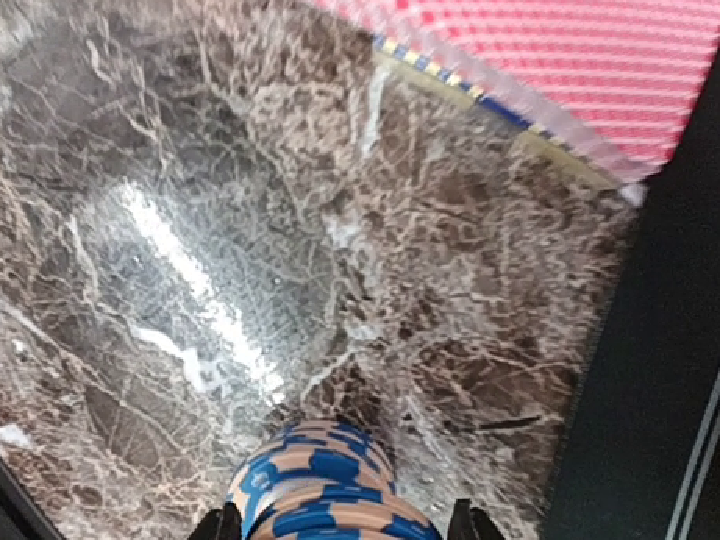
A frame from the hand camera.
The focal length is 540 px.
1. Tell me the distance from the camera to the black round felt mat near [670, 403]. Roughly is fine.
It's about 13 cm away.
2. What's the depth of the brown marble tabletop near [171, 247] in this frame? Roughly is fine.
It's roughly 13 cm from the lens.
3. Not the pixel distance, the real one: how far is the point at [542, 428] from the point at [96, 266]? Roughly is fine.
About 13 cm, straight-line.
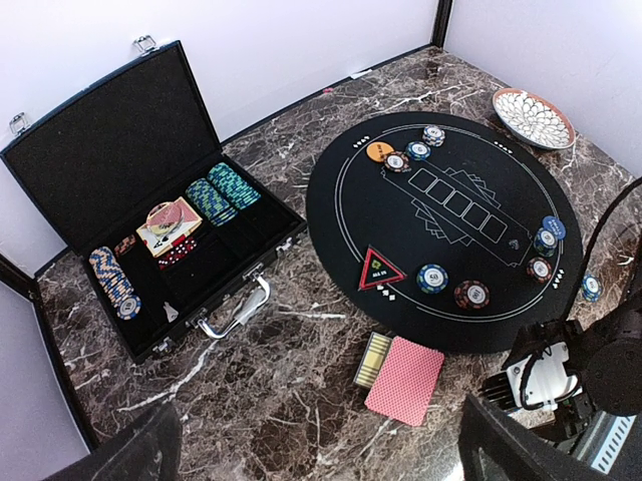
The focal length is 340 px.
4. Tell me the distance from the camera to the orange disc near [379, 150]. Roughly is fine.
It's about 58 cm away.
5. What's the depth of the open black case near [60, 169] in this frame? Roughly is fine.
It's roughly 38 cm from the lens.
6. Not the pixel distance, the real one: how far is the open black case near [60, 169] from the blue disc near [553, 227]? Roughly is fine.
About 76 cm, straight-line.
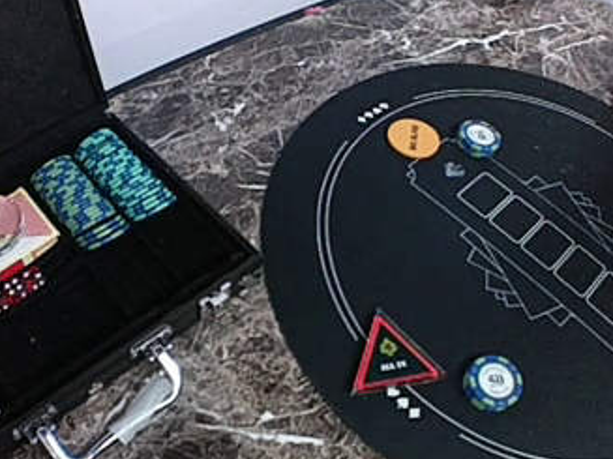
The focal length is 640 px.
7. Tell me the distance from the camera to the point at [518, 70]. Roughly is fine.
It's about 68 cm away.
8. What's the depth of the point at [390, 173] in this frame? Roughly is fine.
It's roughly 56 cm from the lens.
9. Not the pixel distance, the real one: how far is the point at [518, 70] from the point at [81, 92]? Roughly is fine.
About 46 cm, straight-line.
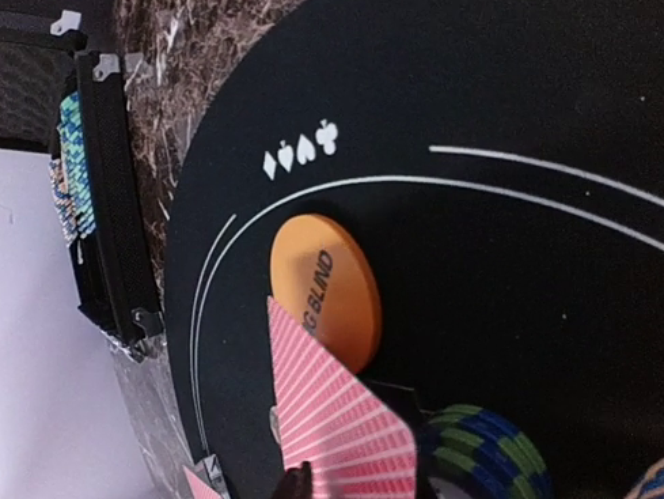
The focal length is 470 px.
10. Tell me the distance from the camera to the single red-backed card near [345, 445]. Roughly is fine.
It's about 9 cm away.
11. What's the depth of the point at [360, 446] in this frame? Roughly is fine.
It's roughly 8 cm from the lens.
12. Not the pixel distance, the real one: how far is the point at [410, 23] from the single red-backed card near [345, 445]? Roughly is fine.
About 9 cm, straight-line.
